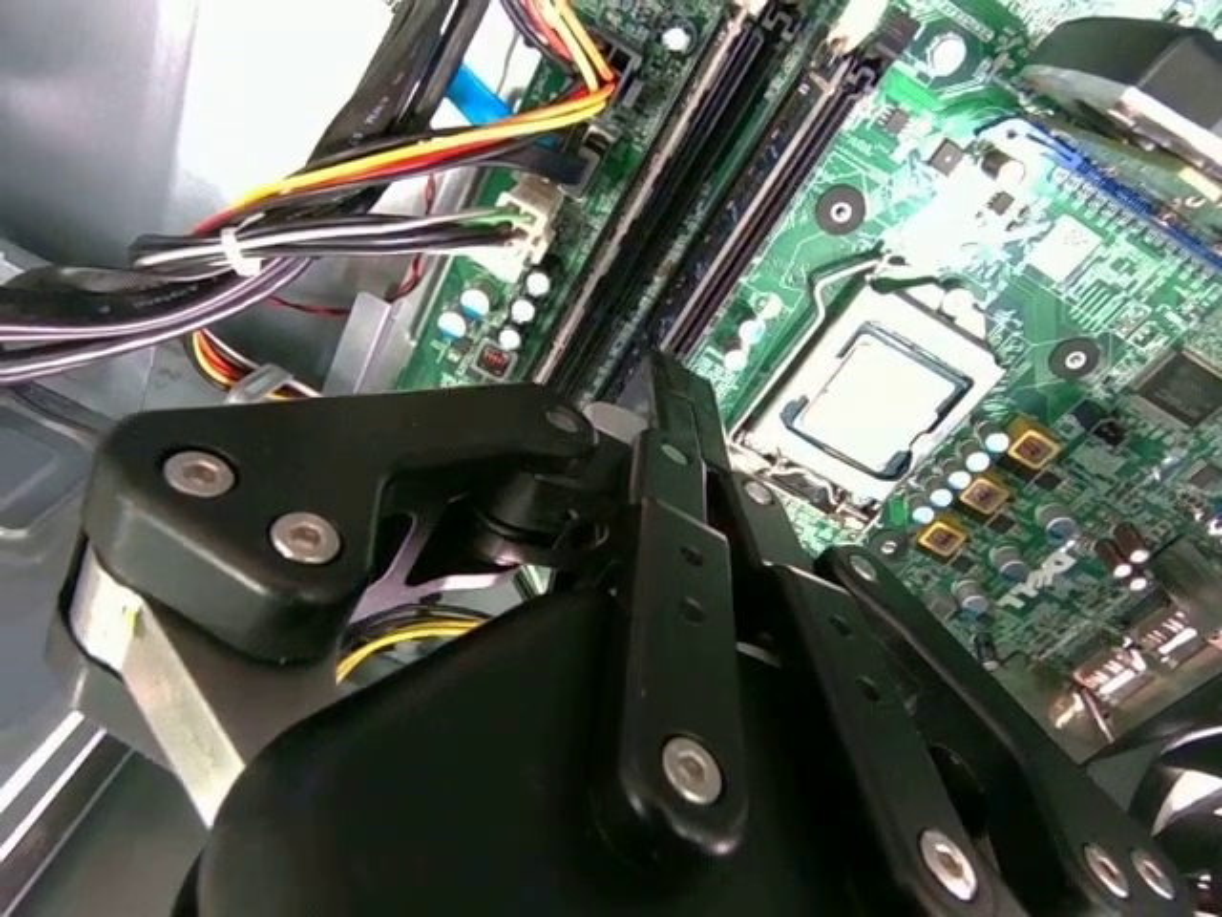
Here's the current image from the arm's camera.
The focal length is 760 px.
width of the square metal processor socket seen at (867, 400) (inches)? 2.2 in.
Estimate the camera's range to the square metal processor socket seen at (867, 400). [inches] 8.1 in.
